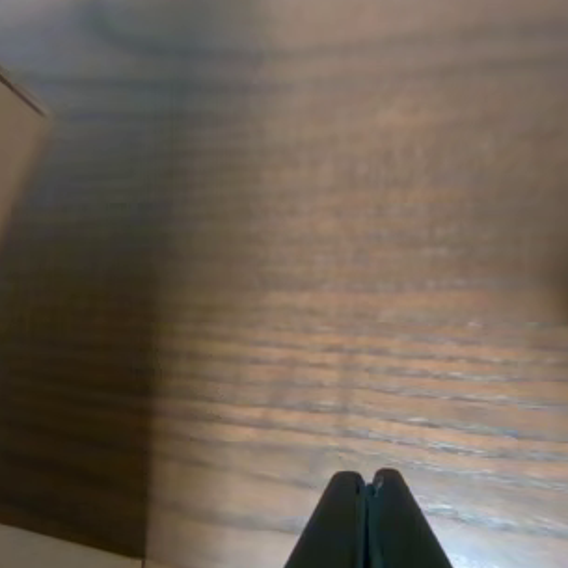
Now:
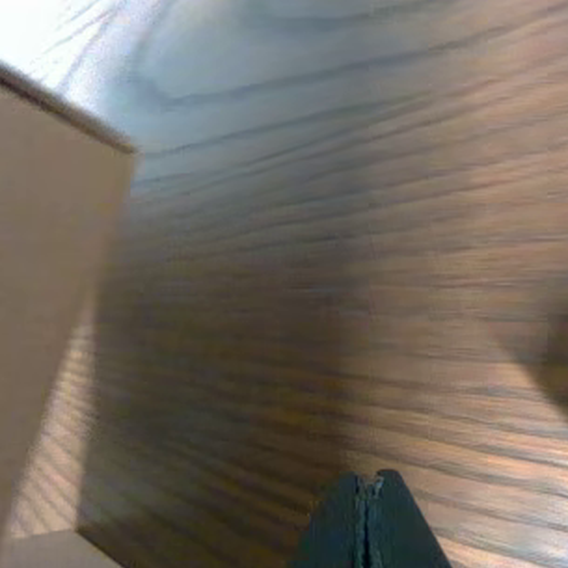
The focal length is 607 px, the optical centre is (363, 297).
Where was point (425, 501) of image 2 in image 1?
[209, 385]
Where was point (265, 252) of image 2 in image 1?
[88, 211]
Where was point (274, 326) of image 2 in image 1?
[92, 269]
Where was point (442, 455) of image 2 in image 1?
[223, 353]
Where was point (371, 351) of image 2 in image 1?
[176, 286]
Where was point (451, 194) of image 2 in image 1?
[243, 183]
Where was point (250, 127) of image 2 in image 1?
[81, 111]
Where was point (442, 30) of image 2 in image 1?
[246, 76]
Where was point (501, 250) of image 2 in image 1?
[273, 221]
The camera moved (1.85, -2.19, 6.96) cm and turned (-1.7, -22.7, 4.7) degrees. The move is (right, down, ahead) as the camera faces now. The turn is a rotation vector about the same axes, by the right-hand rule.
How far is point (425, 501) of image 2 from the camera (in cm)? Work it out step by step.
Same point in image 1: (209, 385)
Lens distortion: small
Corrected for the turn = (209, 385) rotated by (1.7, 22.7, -4.7) degrees = (460, 367)
Shift in y = 367 - 501 = -134 px
Pixels from centre = 367 - 297 = 70 px
Depth = (focal length · move down - pixels from centre · move ahead) / shift = (607 · (-2.19) - 70 · 6.96) / (-134) = (-1329.33 - 487.2) / (-134) = -1816.53 / (-134) = 13.6 cm
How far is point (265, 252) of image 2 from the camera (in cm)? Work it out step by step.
Same point in image 1: (88, 211)
Lens distortion: small
Corrected for the turn = (88, 211) rotated by (1.7, 22.7, -4.7) degrees = (338, 212)
Shift in x = 338 - 265 = 73 px
Pixels from centre = 338 - 363 = -25 px
Depth = (focal length · move right - pixels from centre · move ahead) / shift = (607 · 1.85 - (-25) · 6.96) / 73 = (1122.95 - (-174)) / 73 = 1296.95 / 73 = 17.8 cm
